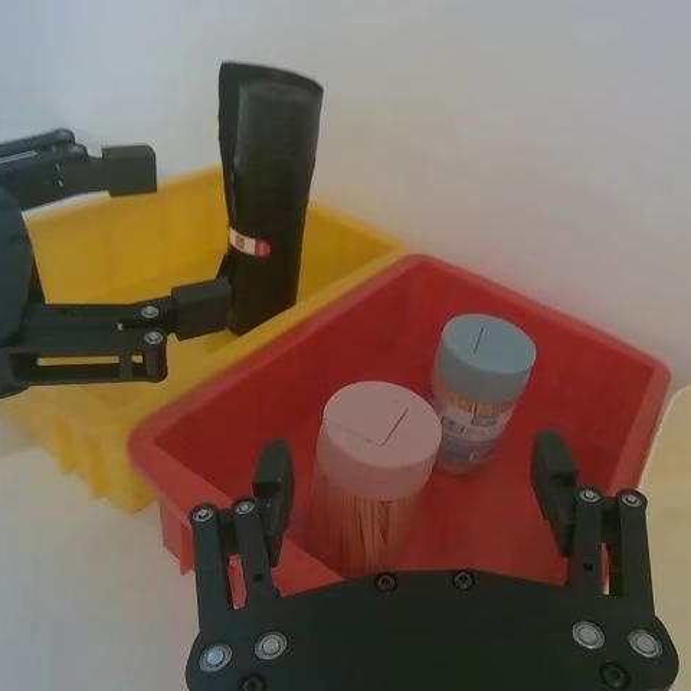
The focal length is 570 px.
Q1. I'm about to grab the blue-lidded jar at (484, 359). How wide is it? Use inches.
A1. 1.8 in.

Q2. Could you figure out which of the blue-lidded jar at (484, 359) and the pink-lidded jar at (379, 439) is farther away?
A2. The blue-lidded jar.

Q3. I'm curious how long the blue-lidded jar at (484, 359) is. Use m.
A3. 0.089 m.

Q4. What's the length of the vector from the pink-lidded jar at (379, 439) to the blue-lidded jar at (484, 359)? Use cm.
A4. 8.0 cm.

